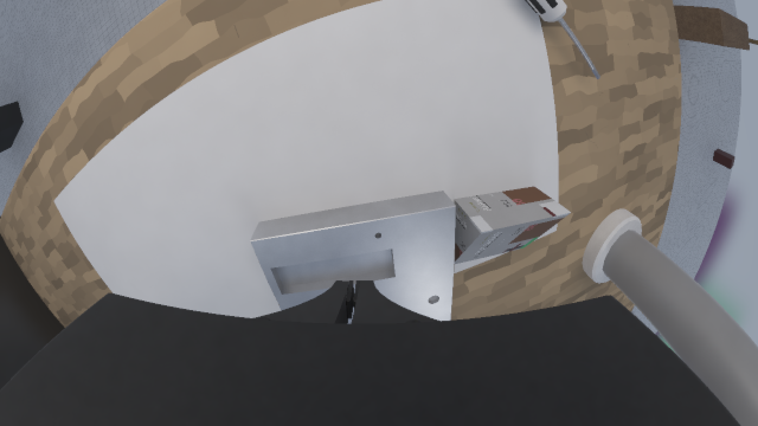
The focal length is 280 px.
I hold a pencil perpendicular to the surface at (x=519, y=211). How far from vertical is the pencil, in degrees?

90°

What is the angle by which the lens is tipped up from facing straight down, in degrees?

28°

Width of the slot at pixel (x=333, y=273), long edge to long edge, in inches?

0.9 in

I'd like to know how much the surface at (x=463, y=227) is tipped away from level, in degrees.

90°

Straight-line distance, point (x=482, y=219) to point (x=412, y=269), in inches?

2.2 in

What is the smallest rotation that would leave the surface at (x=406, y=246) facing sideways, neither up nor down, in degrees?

90°

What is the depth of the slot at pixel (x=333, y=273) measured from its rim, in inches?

0.3 in

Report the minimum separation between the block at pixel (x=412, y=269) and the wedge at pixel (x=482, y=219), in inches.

0.3 in

